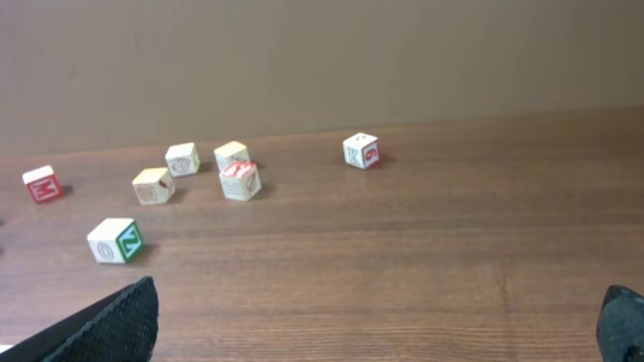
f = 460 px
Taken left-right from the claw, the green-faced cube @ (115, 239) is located 237 mm to the left.
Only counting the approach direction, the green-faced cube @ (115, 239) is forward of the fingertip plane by 259 mm.
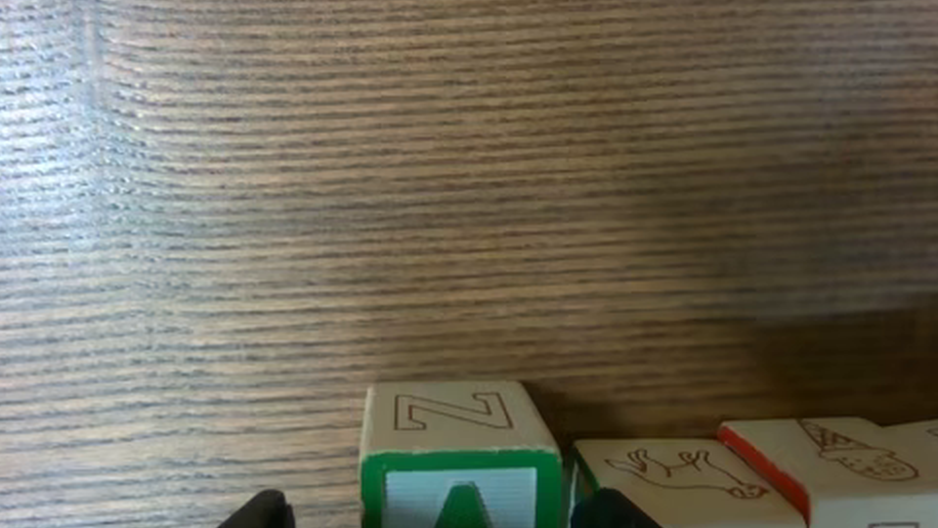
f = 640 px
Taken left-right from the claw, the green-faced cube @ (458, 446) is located 3 mm to the right.
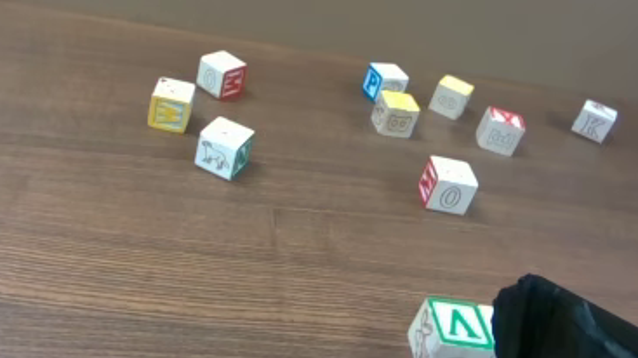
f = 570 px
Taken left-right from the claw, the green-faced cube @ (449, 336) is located 105 mm to the right.
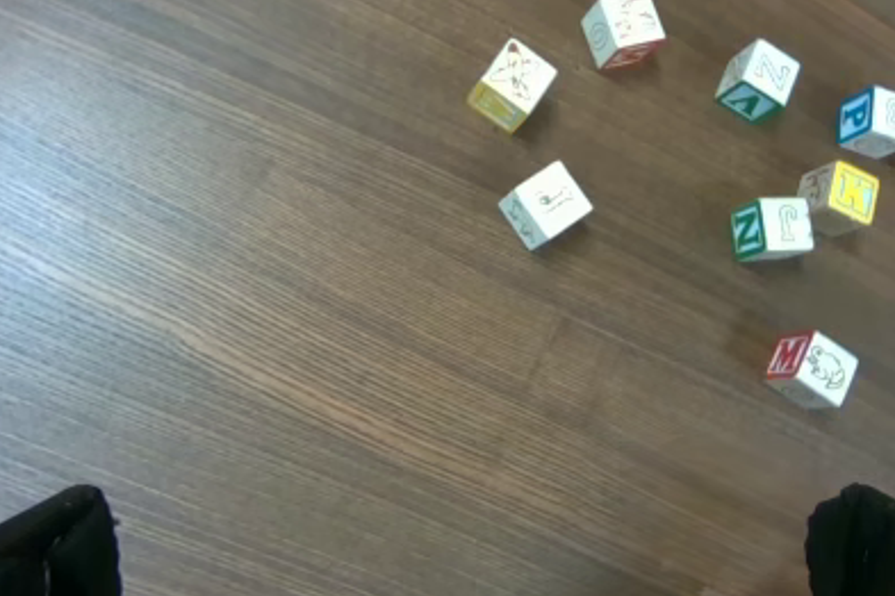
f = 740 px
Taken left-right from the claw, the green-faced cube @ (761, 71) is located 158 mm to the right.
